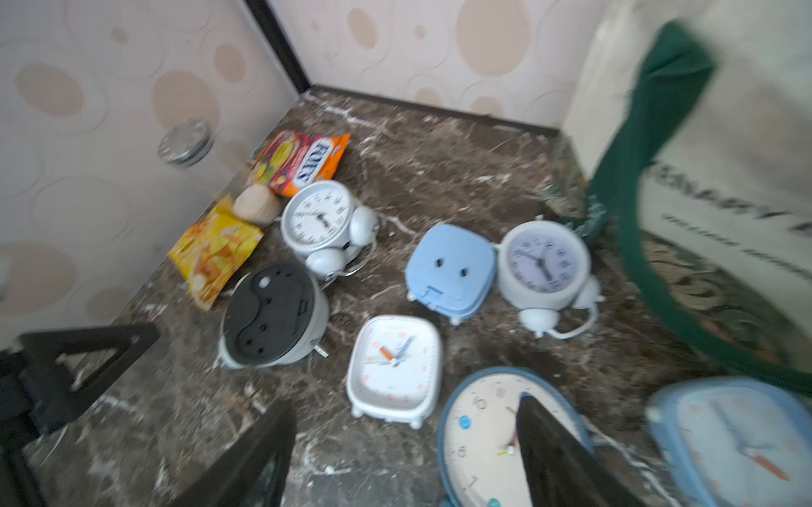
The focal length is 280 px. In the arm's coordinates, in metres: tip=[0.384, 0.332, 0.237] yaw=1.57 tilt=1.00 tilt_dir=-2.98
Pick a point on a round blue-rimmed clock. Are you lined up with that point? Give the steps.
Round blue-rimmed clock: at (484, 434)
Going straight down, the gripper lands at: (457, 422)
Error right in the image ~ 0.023 m
Error up in the image ~ -0.009 m
Image right, in the arm's axes = (cos(yaw), sin(yaw)) = (cos(1.57), sin(1.57)) = (0.001, 1.000)
Image up, in the arm's axes = (-sin(yaw), cos(yaw)) = (-1.000, 0.001)
Move = error right * image right + error up * image up = 0.023 * (0.001, 1.000) + (-0.009) * (-1.000, 0.001) = (0.009, 0.023) m
Target = tip + move = (0.384, 0.332) + (0.009, 0.023) = (0.393, 0.355) m
Length of the move = sqrt(0.009**2 + 0.023**2) = 0.025 m
Lined up (within 0.02 m)? 0.025 >= 0.02, so no
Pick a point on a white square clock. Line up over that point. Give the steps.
White square clock: at (394, 363)
Going straight down, the gripper lands at: (457, 422)
Error right in the image ~ -0.058 m
Error up in the image ~ 0.048 m
Image right, in the arm's axes = (cos(yaw), sin(yaw)) = (cos(1.57), sin(1.57)) = (0.001, 1.000)
Image up, in the arm's axes = (-sin(yaw), cos(yaw)) = (-1.000, 0.001)
Move = error right * image right + error up * image up = -0.058 * (0.001, 1.000) + 0.048 * (-1.000, 0.001) = (-0.048, -0.058) m
Target = tip + move = (0.384, 0.332) + (-0.048, -0.058) = (0.336, 0.274) m
Length of the move = sqrt((-0.048)**2 + (-0.058)**2) = 0.075 m
Lined up to begin with (within 0.02 m)? 0.075 >= 0.02, so no
